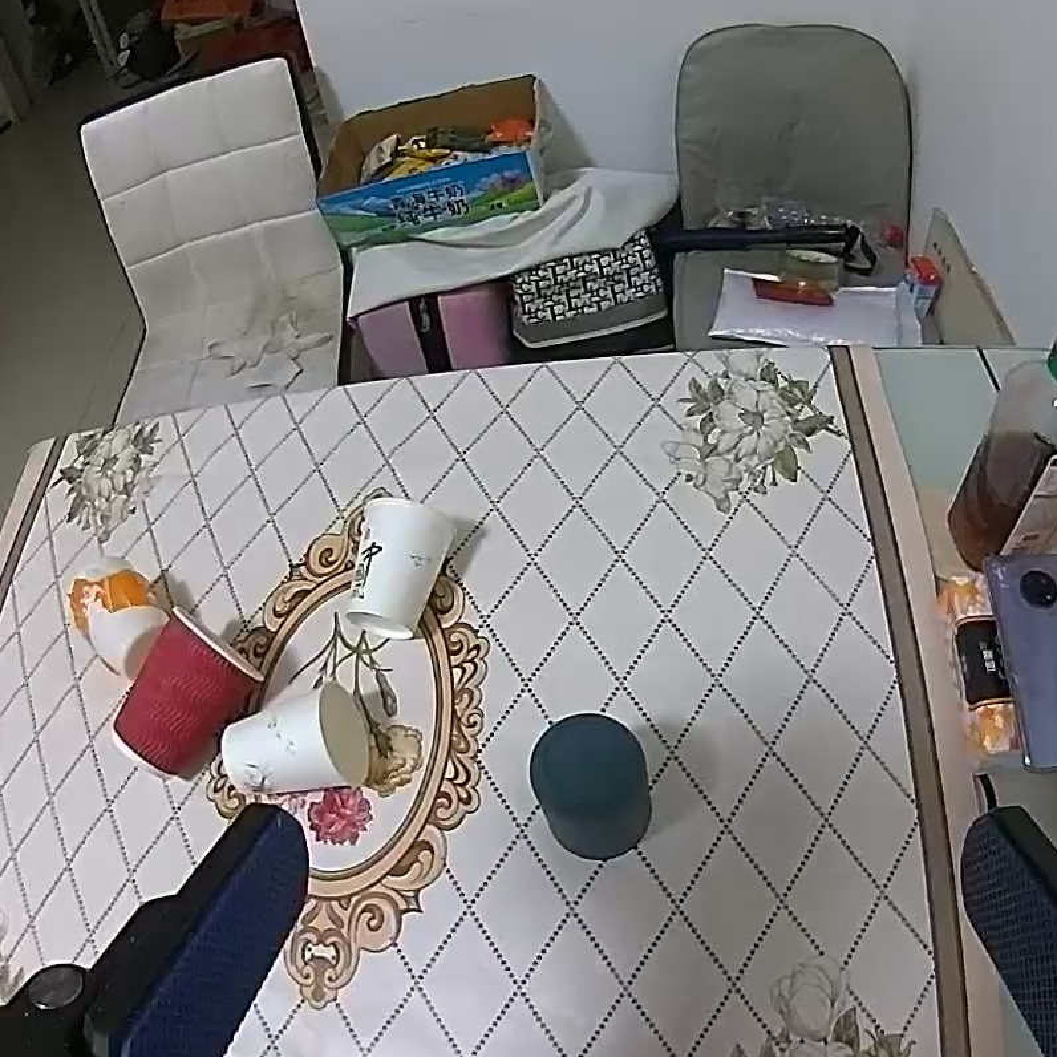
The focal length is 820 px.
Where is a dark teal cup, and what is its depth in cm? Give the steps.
Position in the image: (588, 785)
Endpoints: (537, 805), (648, 769)
Size in the image = √((648 − 537)² + (805 − 769)²) = 117 px
Actual size ≈ 6.7 cm
Distance = focal length × actual size ÷ size in the image = 820 × 6.7 ÷ 117 = 47.0 cm
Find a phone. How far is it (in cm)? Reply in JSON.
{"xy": [1047, 663], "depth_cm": 49.0}
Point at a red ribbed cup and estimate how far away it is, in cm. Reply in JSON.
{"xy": [181, 692], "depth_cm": 50.9}
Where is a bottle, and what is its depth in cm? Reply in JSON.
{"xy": [1037, 450], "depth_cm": 49.1}
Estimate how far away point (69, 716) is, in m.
0.565
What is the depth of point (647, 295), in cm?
123.3
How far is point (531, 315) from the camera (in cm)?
122.3
